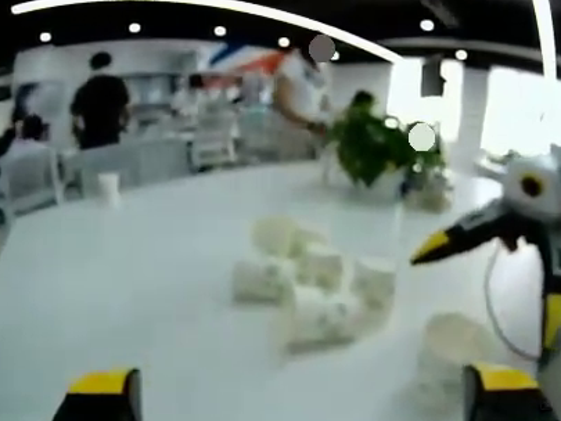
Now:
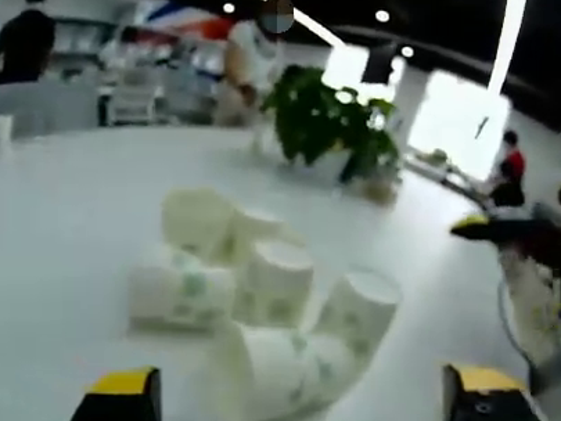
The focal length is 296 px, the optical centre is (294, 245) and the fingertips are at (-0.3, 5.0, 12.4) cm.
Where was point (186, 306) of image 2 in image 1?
[268, 282]
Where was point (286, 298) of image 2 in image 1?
[325, 273]
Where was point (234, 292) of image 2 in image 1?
[296, 272]
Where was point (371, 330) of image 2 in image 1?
[379, 290]
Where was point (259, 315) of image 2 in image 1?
[310, 283]
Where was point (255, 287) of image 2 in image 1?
[304, 267]
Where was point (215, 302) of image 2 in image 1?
[285, 279]
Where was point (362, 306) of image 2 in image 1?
[368, 274]
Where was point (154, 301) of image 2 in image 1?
[249, 281]
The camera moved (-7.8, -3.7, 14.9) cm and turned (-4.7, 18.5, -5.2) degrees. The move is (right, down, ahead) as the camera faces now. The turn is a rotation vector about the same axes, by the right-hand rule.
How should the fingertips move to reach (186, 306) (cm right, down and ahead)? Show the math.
Match in image 1: (268, 282)
Lens distortion: small
Without the rotation = (268, 282) rotated by (4.7, -18.5, 5.2) degrees = (163, 252)
Parallax in y = 252 − 306 = -54 px
Pixels from centre = 252 − 245 = 7 px
Depth = (focal length × move down − pixels from centre × move ahead) / parallax = (296 × (-3.7) − 7 × 14.9) / (-54) = (-1095.2 − 104.3) / (-54) = -1199.5 / (-54) = 22.2 cm
Right of the camera ≈ -8.7 cm
Down from the camera ≈ 4.9 cm
Offset = (right, down, depth) − fingertips = (-8.7, 4.9, 22.2) − (-0.3, 5.0, 12.4) = (-8.4, -0.1, 9.8) cm
Between the fingers? no
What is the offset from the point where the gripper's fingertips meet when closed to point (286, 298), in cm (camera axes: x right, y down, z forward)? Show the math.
Match in image 1: (325, 273)
Lens distortion: small
Without the rotation = (325, 273) rotated by (4.7, -18.5, 5.2) degrees = (227, 247)
Parallax in x = 227 − 286 = -59 px
Pixels from centre = 227 − 294 = -67 px
Depth = (focal length × move right − pixels from centre × move ahead) / parallax = (296 × (-7.8) − (-67) × 14.9) / (-59) = (-2308.8 − (-998.3)) / (-59) = -1310.5 / (-59) = 22.2 cm
Right of the camera ≈ -0.7 cm
Down from the camera ≈ 4.1 cm
Offset = (right, down, depth) − fingertips = (-0.7, 4.1, 22.2) − (-0.3, 5.0, 12.4) = (-0.4, -0.9, 9.8) cm
Between the fingers? no
